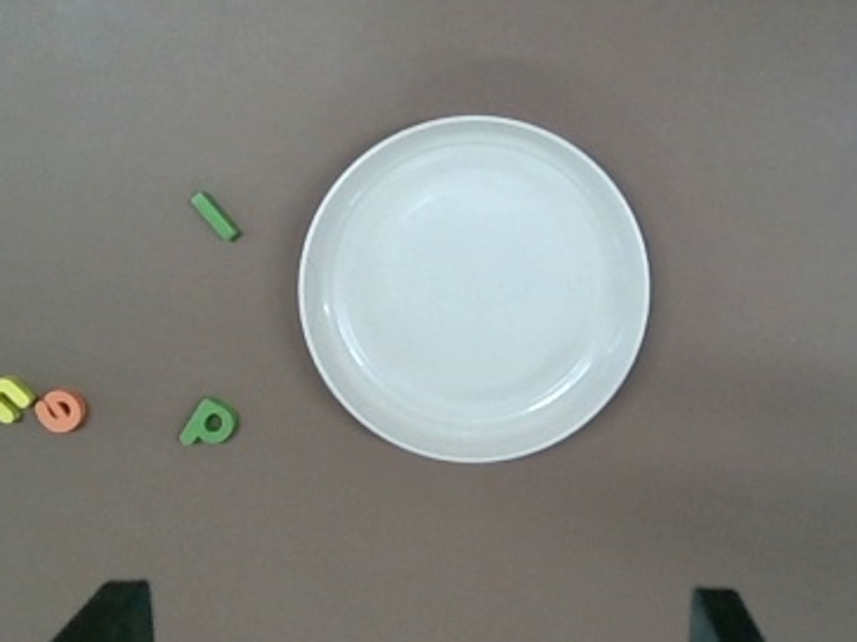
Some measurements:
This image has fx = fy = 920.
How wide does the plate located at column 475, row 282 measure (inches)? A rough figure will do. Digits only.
8
